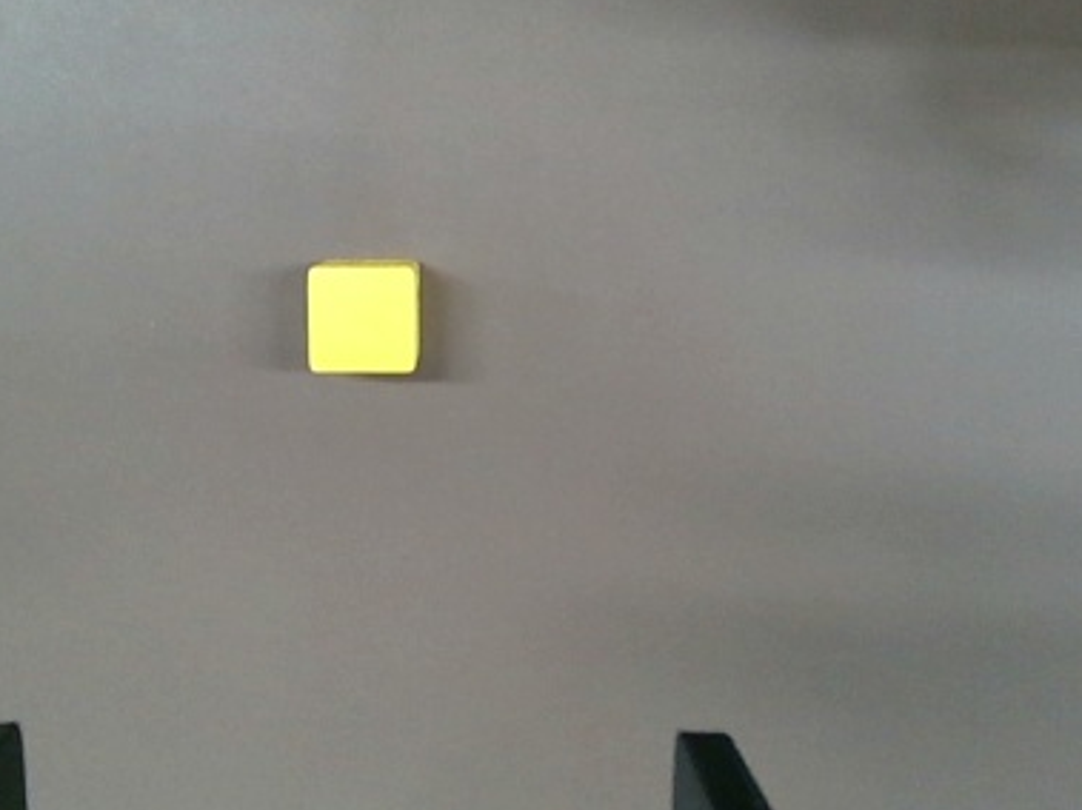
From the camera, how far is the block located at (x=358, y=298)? Approx. 19.8 in
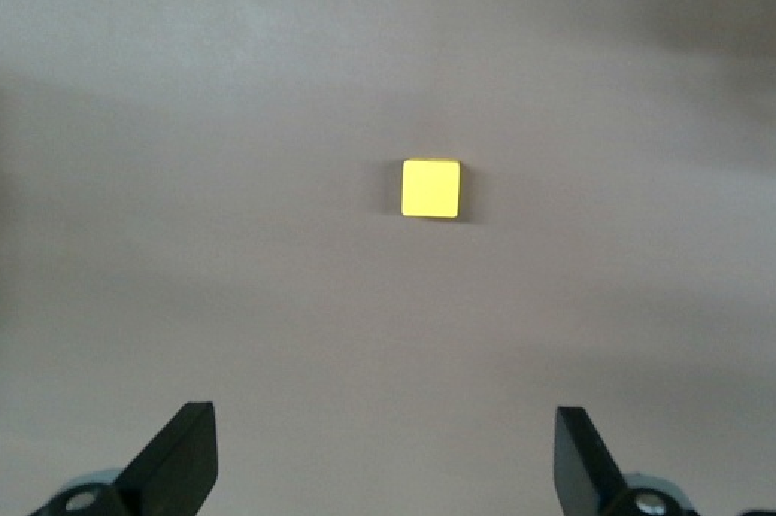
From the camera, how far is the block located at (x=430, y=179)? Approx. 20.0 in
